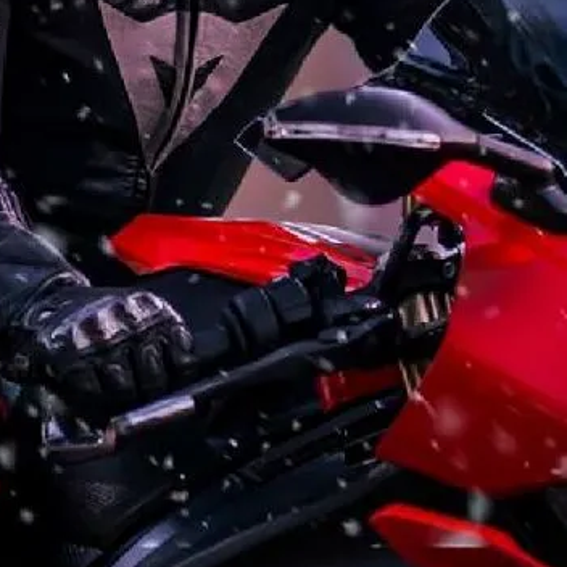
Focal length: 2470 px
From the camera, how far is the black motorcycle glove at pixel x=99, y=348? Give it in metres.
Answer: 1.54
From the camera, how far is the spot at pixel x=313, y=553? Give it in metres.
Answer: 1.49
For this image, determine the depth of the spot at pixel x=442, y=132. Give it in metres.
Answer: 1.32
